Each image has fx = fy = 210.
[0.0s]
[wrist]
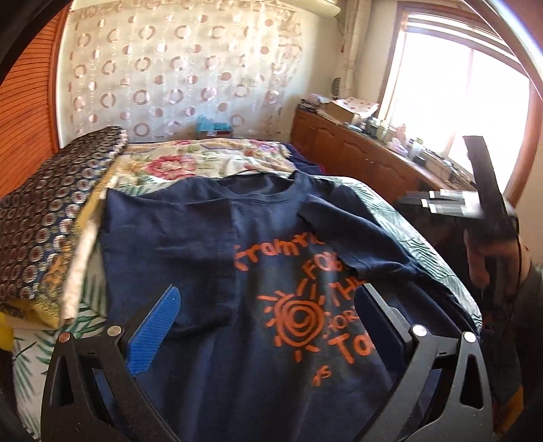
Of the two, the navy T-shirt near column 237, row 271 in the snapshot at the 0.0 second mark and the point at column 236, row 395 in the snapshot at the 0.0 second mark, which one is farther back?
the navy T-shirt near column 237, row 271 in the snapshot at the 0.0 second mark

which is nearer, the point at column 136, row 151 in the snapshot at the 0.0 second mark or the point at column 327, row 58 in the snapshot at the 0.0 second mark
the point at column 136, row 151 in the snapshot at the 0.0 second mark

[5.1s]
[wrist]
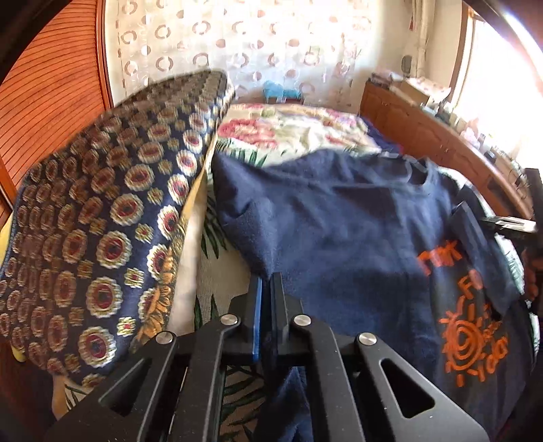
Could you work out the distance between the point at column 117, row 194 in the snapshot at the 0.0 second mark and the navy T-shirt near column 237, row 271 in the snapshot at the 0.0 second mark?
0.190 meters

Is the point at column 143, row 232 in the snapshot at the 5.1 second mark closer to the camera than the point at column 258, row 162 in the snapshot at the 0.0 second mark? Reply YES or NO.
YES

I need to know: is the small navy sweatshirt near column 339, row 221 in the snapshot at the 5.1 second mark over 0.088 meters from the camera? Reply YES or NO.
YES

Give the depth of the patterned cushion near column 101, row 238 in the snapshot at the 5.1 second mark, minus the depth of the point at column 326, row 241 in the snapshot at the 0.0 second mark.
-0.199 meters

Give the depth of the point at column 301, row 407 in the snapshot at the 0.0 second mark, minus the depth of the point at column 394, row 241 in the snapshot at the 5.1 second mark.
-0.040 meters

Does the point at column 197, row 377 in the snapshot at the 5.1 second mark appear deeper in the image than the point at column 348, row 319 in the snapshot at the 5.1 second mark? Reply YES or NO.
NO

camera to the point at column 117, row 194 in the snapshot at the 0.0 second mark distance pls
0.224 meters

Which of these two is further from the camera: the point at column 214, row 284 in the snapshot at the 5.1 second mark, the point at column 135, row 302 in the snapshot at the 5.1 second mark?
the point at column 214, row 284 in the snapshot at the 5.1 second mark

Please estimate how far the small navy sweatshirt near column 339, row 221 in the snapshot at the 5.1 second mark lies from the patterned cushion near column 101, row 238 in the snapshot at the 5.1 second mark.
0.162 meters

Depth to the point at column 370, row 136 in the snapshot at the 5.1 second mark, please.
1.002 meters

